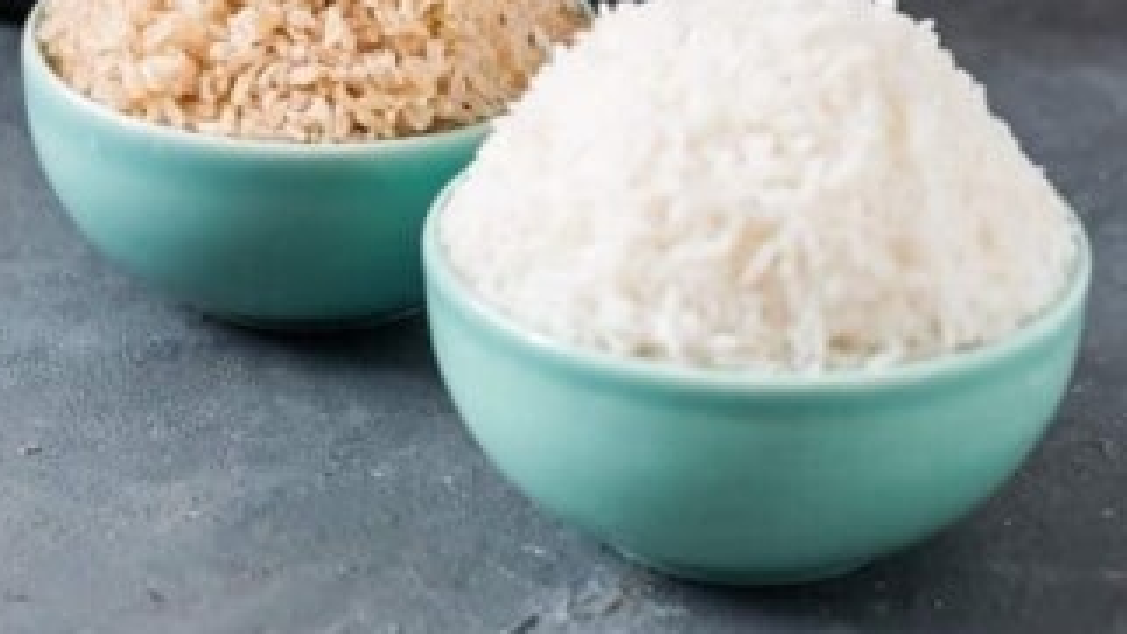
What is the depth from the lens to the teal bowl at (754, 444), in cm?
67.7
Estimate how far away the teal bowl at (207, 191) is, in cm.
77.2
